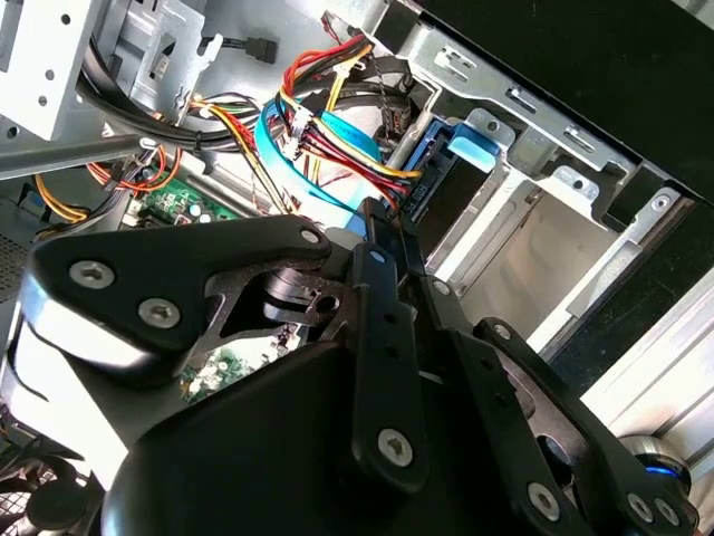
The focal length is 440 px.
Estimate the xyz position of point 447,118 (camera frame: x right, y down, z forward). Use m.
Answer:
(0.032, -0.051, 0.154)

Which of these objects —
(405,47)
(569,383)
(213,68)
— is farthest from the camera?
(213,68)

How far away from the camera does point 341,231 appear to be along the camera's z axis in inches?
5.23

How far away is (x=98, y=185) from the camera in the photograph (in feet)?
1.095

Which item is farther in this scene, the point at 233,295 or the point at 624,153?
the point at 624,153

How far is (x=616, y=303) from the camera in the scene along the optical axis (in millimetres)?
147

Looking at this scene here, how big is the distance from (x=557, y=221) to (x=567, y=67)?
12.9 cm

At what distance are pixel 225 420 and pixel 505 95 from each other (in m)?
0.120

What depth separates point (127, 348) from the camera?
67mm

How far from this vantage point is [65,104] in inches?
6.29

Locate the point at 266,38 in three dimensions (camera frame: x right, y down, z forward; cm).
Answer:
(-5.9, -15.0, 28.9)

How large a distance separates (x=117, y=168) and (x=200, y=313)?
249 mm

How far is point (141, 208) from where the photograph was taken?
32.5cm

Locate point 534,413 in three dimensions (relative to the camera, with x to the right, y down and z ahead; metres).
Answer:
(0.044, 0.036, 0.106)

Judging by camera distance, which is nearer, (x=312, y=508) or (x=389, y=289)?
(x=312, y=508)

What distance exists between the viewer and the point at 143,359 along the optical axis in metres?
0.068

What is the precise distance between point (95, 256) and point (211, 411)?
3.5cm

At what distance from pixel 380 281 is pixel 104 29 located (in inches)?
11.29

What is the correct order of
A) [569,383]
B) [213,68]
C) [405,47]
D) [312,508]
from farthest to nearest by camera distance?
1. [213,68]
2. [569,383]
3. [405,47]
4. [312,508]

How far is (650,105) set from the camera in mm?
125

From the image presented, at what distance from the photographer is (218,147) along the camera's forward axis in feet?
0.878

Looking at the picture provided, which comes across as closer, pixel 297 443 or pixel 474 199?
pixel 297 443
